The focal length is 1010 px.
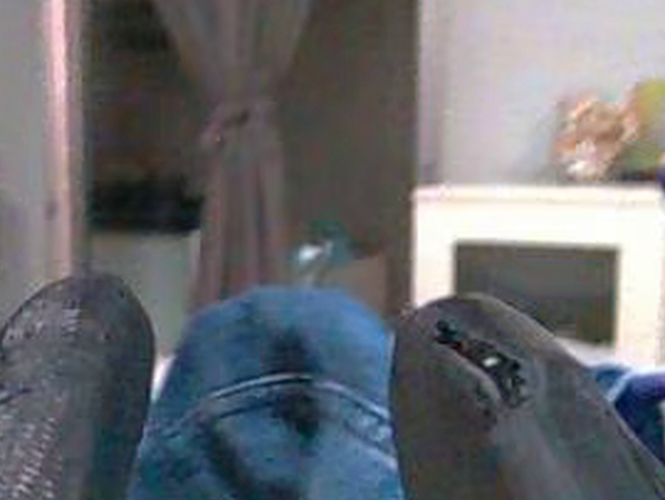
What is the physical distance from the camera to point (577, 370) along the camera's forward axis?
7.9cm

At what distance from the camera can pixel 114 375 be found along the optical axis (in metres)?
0.076

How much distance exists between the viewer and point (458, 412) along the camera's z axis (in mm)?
80

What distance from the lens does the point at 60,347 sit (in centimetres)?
7.5

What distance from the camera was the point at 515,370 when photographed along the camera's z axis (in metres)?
0.078

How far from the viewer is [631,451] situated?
73 millimetres

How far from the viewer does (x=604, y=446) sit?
2.82 inches

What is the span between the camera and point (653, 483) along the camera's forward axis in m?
0.070

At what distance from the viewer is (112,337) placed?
81 mm
